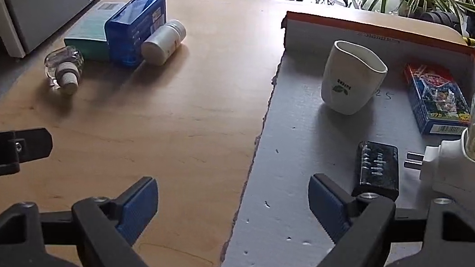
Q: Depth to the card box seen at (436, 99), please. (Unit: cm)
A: 29.4 cm.
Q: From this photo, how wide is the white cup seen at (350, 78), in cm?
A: 5.2 cm.
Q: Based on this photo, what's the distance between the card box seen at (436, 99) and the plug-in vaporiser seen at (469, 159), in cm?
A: 11.2 cm.
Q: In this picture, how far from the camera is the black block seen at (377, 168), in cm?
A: 23.7 cm.
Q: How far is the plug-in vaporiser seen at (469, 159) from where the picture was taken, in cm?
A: 19.6 cm.
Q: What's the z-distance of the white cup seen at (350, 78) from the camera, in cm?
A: 27.7 cm.
